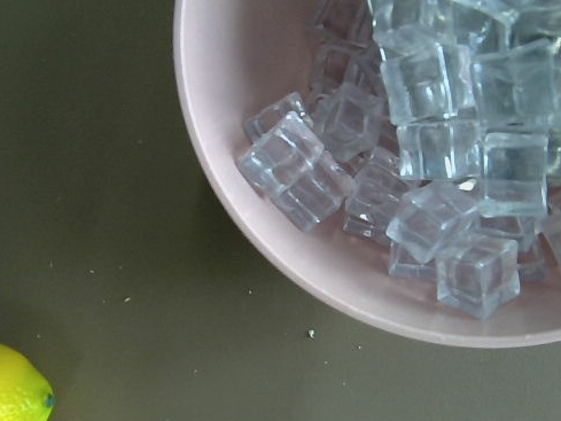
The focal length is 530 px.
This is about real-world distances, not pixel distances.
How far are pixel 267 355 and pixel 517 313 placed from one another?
0.14m

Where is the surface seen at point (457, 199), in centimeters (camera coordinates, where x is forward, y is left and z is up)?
(19.4, -6.5, 0.4)

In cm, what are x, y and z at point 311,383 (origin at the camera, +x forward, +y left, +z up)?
(28.2, -1.7, -9.3)

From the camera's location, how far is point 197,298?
0.29 meters

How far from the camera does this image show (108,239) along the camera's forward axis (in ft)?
0.95

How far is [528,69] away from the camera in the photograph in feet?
0.57

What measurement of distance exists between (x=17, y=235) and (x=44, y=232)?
1.6 centimetres

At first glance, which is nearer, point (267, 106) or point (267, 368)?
point (267, 106)

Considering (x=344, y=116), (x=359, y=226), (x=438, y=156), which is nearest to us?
(x=438, y=156)

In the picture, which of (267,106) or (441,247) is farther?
(267,106)

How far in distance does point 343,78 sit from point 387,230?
0.263 ft

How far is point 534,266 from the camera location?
20.7cm

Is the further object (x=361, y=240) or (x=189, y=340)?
(x=189, y=340)

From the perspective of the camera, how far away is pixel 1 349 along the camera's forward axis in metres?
0.27

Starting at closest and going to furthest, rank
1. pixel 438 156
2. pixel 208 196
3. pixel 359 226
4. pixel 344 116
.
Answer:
pixel 438 156 < pixel 344 116 < pixel 359 226 < pixel 208 196

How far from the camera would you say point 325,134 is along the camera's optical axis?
0.716 ft

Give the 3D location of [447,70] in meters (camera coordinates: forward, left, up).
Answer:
(0.182, -0.057, 0.048)

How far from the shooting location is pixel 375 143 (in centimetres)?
21.6

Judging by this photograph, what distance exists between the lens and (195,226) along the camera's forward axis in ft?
0.93

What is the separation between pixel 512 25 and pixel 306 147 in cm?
8.4

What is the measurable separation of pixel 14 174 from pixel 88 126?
51 millimetres

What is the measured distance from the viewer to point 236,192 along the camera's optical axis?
0.20 m

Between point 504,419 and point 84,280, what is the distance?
236 millimetres
